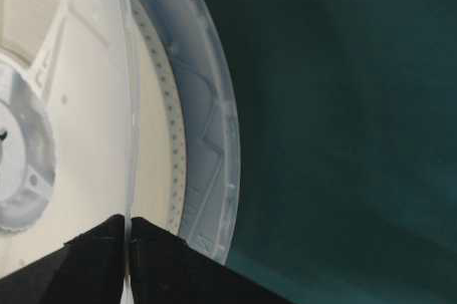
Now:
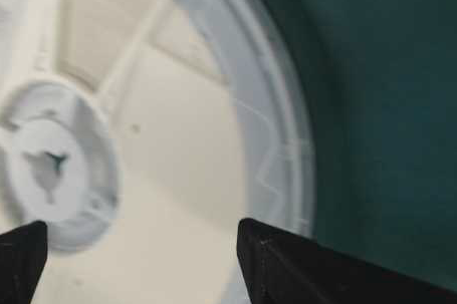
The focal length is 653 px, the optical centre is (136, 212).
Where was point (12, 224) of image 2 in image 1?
out of view
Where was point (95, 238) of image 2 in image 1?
[36, 216]
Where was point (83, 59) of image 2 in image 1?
[18, 33]
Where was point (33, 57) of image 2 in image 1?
out of view
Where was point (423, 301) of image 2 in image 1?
on the gripper
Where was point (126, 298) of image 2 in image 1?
hidden
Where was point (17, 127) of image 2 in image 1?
out of view
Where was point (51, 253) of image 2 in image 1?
out of view
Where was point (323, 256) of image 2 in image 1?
on the gripper
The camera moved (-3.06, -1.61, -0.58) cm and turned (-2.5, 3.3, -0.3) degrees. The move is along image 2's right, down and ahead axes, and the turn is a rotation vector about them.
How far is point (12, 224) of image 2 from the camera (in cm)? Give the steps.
Same point in image 1: out of view, so can't triangulate
Depth by eye: about 23.1 cm
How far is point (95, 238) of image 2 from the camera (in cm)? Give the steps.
Same point in image 1: (36, 216)
Lens distortion: small
Without the rotation = (36, 216) rotated by (2.5, -3.3, 0.3) degrees = (-3, 187)
Disparity in x = -3 - 95 = -98 px
Pixels from centre = -3 - 136 = -139 px
Depth = (focal length * move right - pixels from centre * move ahead) / disparity = (653 * (-3.06) - (-139) * (-0.58)) / (-98) = (-1998.18 - 80.62) / (-98) = -2078.8 / (-98) = 21.2 cm
